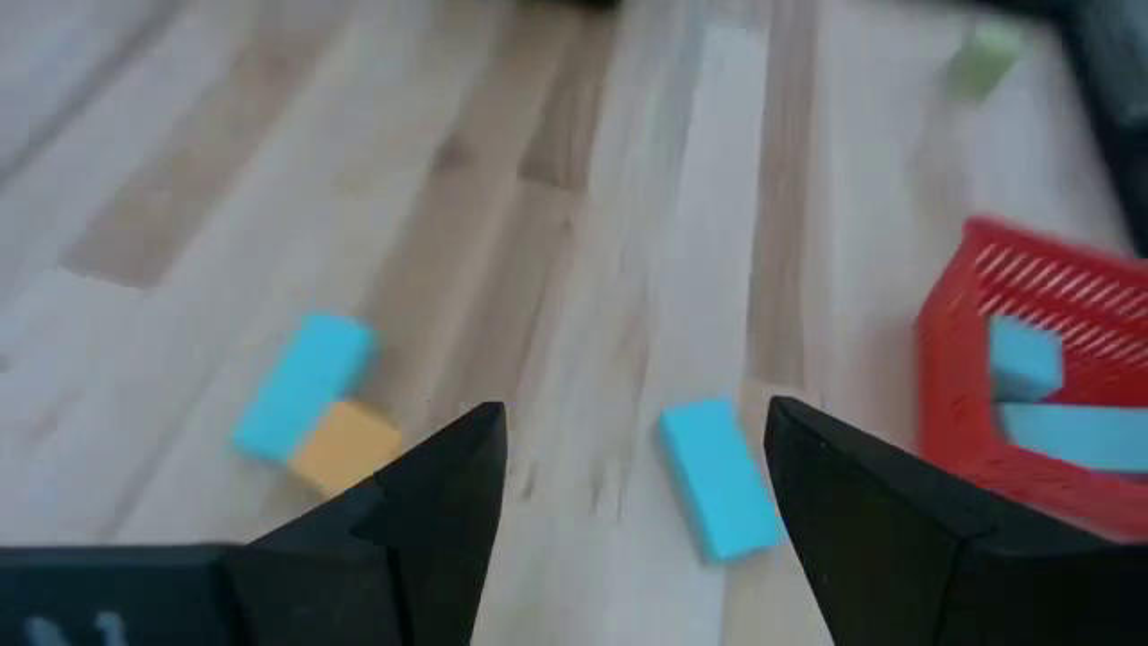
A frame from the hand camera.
1. Answer true or false: the light-blue block seen at (730,512) is to the left of the orange block seen at (352,447).
False.
2. If the arm was aimed at the light-blue cube seen at (1026,361) but stopped at the orange block seen at (352,447), on which side of its target did it miss, left or right?
Left.
3. If the picture loses rows of pixels from its bottom, does the light-blue cube seen at (1026,361) outlast the light-blue block seen at (730,512)?
Yes.
4. Mirror this picture across its horizontal midline: is the light-blue cube seen at (1026,361) now left or right of centre?
Right.
